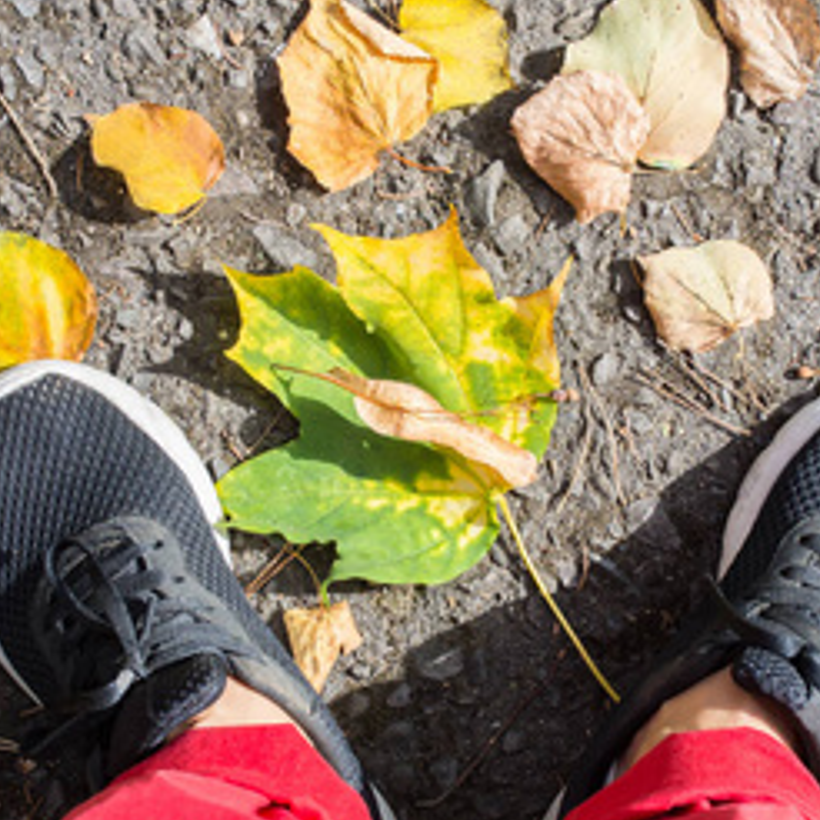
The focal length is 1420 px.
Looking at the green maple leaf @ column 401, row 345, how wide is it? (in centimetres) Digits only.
15.2

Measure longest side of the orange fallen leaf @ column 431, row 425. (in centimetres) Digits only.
9.3

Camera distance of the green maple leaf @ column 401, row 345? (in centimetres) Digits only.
56.0

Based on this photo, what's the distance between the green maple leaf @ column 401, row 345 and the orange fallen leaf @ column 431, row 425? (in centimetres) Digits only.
4.2

